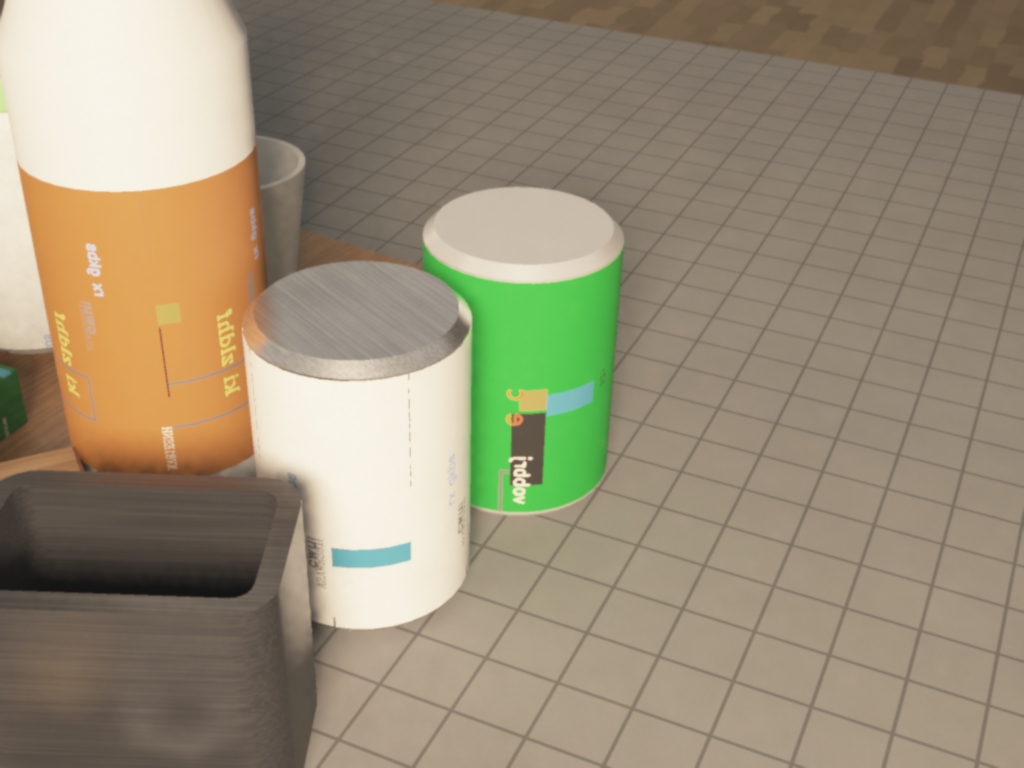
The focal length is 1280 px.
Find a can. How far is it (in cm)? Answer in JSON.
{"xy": [367, 433], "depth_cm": 39.7}
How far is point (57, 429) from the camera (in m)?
0.544
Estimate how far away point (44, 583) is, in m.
0.397
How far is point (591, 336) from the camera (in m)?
0.465
